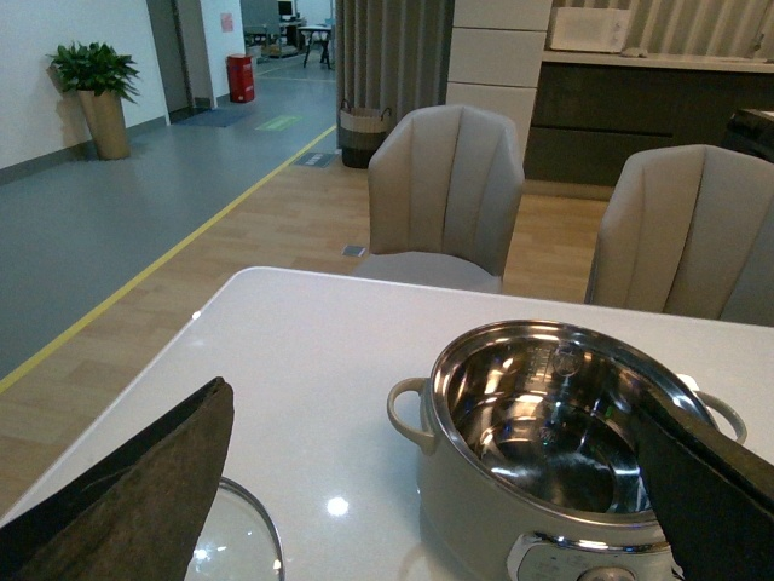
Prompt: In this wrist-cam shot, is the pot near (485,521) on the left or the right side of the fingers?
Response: Right

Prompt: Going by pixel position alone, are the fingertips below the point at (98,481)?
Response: No

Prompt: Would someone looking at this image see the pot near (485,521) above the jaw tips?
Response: No

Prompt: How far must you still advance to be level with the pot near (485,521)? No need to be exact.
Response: 14 centimeters

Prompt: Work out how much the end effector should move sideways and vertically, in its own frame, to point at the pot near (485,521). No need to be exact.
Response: Right by 6 centimeters; down by 24 centimeters

